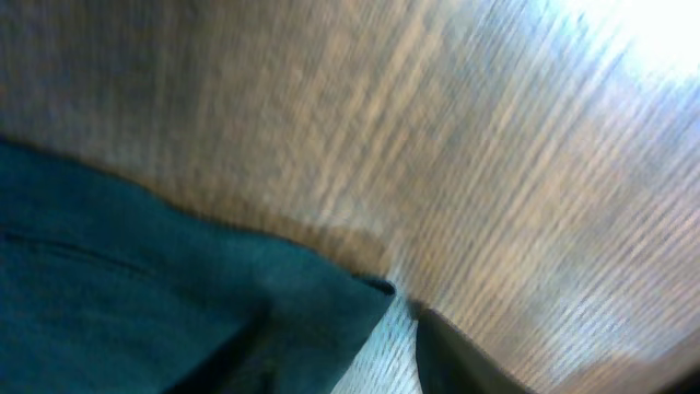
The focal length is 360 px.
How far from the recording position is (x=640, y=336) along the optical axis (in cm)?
10.8

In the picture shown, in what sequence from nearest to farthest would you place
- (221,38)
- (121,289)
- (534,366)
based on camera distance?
(221,38), (121,289), (534,366)

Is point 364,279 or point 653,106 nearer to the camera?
point 653,106

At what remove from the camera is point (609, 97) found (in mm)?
68

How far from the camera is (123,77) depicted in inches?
2.54

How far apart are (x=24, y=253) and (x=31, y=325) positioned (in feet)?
0.075

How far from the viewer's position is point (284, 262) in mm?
85

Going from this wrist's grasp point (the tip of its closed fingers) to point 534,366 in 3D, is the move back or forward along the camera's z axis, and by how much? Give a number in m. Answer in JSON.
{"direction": "forward", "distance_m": 0.022}

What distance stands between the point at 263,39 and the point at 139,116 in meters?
0.029

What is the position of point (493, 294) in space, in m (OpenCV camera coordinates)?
(0.040, 0.027, 0.097)

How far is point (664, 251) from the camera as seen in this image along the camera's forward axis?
0.090m

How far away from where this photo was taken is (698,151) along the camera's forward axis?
74 mm

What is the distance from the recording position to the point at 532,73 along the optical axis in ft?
0.214

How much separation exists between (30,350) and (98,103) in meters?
0.074

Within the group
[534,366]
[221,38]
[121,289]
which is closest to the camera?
[221,38]

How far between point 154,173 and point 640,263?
121mm

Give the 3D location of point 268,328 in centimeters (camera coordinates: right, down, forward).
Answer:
(-1.8, 3.1, 8.4)

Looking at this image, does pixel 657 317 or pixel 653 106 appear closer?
pixel 653 106

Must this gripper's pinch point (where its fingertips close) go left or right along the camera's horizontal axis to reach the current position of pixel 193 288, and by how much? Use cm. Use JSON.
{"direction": "left", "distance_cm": 3.8}

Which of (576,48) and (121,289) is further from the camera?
(121,289)

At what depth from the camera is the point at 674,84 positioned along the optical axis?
6.7 cm

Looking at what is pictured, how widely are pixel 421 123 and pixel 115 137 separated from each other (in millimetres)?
61

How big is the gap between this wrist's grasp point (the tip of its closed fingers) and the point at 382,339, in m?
0.019

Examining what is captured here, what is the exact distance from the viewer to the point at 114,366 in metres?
0.097

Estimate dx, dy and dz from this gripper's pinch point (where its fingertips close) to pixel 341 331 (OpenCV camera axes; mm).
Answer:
(-1, 2, 2)

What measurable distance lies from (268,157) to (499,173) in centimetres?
4.9

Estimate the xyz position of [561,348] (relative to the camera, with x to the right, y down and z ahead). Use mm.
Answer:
(68, 48, 111)
